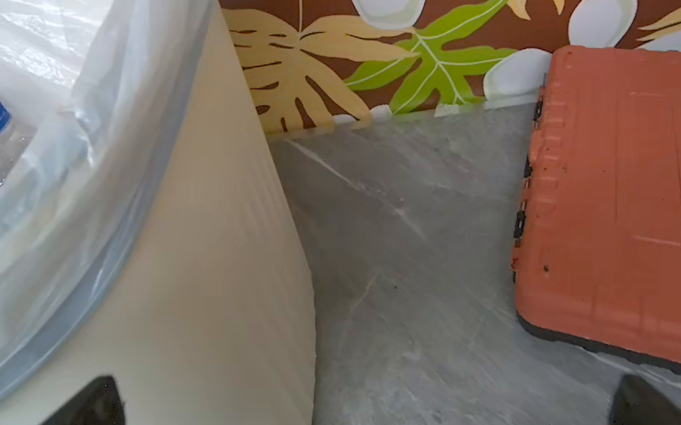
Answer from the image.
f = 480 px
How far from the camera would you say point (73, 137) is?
The distance between the lens and point (73, 137) is 116 millimetres.
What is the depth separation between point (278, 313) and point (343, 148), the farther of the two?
In this image, point (343, 148) is behind point (278, 313) by roughly 223 millimetres.
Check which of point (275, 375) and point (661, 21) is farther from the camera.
Seen from the camera, of point (275, 375) and point (661, 21) the further one is point (661, 21).
